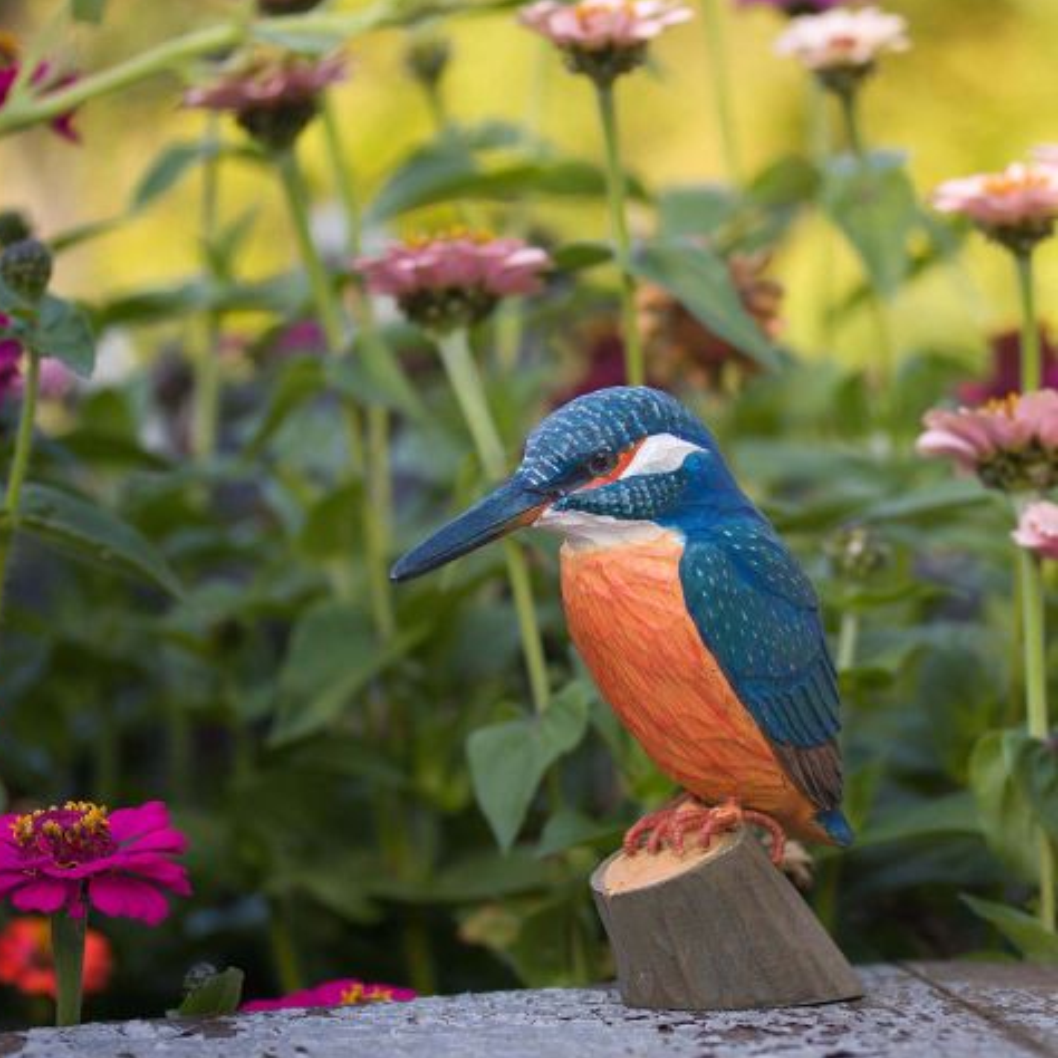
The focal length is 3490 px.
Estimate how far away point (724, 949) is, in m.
0.716
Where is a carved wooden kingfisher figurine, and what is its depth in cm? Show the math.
Location: (679, 612)
Opposite edges: (559, 411), (818, 840)
Apparent size = sqrt((818 - 559)**2 + (840 - 411)**2) = 501 px
Actual size ~ 10.4 cm
Depth = focal length * actual size / apparent size = 3490 * 10.4 / 501 = 72.4 cm
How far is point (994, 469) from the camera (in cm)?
78.6
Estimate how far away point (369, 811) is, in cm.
99.0
